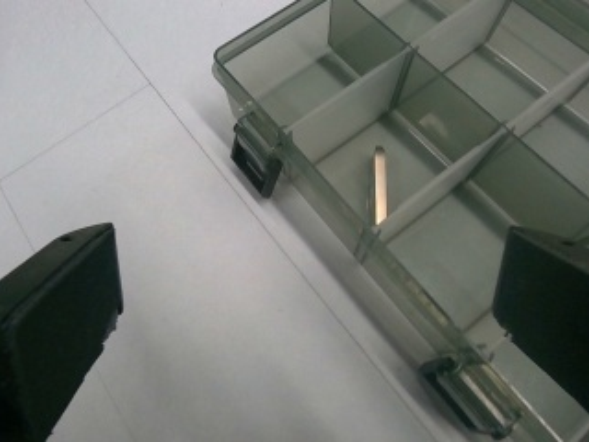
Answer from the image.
Query: What's the depth to the spot at pixel [227, 413], in centimetres? Number only.
Result: 15.4
Query: Where in the image can you see the thin metal pin?
Result: [380, 186]
Query: Looking at this photo, what's the depth of the spot at pixel [131, 221], in centimetres? Number only.
Result: 18.2
